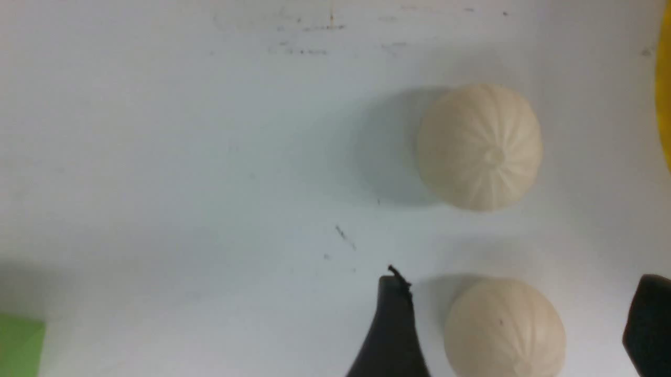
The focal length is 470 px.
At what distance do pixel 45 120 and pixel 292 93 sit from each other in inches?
4.31

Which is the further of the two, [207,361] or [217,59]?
[207,361]

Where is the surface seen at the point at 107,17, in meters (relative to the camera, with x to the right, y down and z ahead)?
(-0.099, -0.076, 0.204)

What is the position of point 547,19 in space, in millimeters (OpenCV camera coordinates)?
(91, -77, 209)

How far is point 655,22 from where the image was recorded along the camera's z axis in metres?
0.210

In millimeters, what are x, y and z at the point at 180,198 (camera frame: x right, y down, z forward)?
(-72, 2, 217)

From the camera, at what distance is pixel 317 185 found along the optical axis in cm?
21.7

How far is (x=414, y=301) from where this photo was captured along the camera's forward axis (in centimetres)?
22.7

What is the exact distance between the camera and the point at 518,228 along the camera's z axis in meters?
0.223

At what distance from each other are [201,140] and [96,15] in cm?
6.8

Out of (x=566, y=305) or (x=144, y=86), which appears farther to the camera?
(x=566, y=305)

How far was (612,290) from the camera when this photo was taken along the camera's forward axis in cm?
22.9

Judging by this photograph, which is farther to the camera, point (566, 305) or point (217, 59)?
point (566, 305)

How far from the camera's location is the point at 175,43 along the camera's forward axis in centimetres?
20.6

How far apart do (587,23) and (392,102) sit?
92 millimetres

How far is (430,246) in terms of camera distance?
8.79 inches

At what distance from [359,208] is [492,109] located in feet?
0.241

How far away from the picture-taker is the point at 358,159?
0.216 m

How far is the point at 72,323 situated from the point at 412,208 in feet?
0.556

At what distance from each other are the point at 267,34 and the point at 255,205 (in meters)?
0.076

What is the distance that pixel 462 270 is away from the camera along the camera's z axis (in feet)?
0.740
